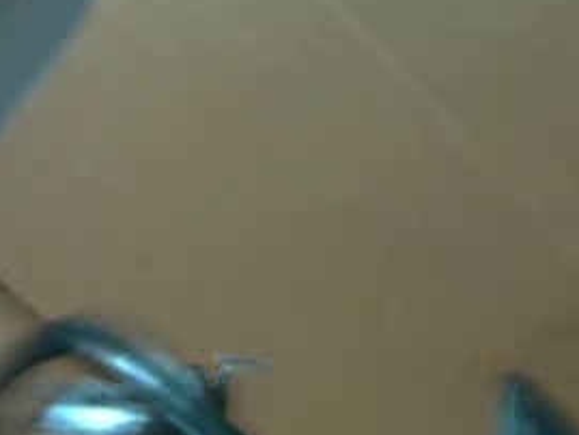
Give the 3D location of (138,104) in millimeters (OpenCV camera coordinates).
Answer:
(-155, -119, 744)

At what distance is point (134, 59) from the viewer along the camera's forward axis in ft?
2.342

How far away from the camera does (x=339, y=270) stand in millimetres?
762

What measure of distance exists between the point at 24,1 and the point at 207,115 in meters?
2.953

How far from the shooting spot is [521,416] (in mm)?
82

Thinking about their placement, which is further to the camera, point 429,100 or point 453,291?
point 453,291

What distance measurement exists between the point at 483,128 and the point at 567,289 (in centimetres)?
18.7

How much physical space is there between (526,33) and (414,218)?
0.220 metres

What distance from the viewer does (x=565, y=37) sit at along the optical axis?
0.524m

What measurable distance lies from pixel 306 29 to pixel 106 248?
0.422 m

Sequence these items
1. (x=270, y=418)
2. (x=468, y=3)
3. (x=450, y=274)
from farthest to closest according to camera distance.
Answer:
(x=270, y=418)
(x=450, y=274)
(x=468, y=3)

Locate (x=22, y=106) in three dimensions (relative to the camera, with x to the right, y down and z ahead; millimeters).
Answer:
(-299, -127, 820)

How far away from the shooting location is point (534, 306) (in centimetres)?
68.4

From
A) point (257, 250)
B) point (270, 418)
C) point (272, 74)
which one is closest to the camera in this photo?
point (272, 74)

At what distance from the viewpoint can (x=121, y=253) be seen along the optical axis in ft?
2.920

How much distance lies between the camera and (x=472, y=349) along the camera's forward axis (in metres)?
0.750

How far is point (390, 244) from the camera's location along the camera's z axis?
2.340ft

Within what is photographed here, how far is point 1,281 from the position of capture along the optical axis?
3.498 feet

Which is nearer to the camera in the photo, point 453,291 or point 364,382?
point 453,291

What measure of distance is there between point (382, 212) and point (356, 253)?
6.5cm

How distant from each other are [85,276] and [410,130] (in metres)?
0.509

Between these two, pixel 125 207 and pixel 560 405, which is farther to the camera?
pixel 125 207

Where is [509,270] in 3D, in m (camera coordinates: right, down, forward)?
(0.215, 0.052, 0.673)
